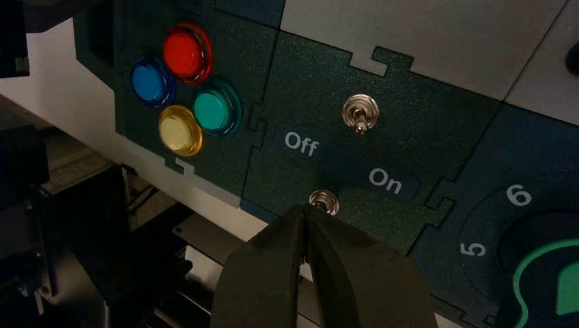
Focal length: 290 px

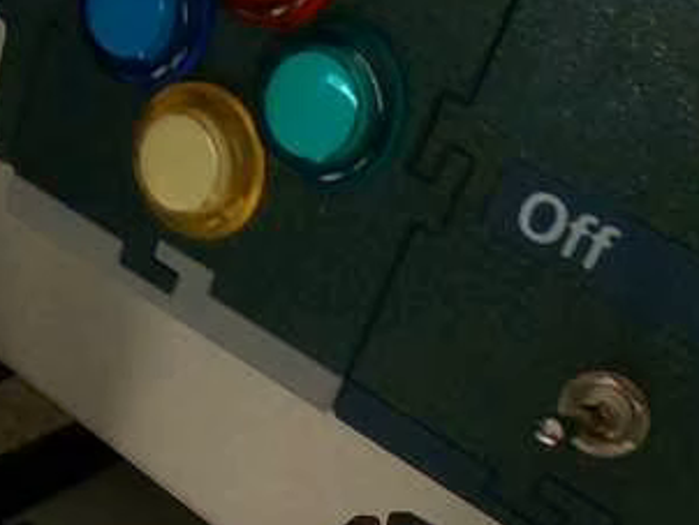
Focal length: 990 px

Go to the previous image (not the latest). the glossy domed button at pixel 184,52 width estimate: 2.9 cm
